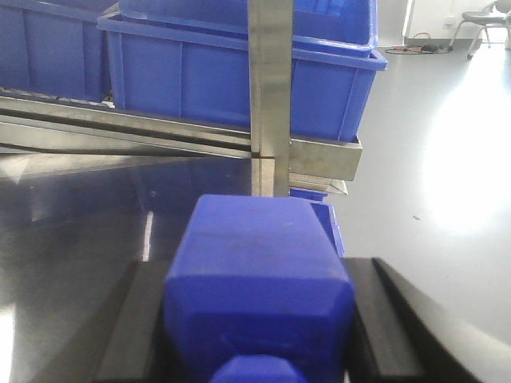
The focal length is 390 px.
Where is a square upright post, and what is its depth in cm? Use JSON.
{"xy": [270, 87], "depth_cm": 60.3}
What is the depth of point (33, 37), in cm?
70.4
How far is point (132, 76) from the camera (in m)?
0.68
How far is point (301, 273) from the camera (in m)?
0.08
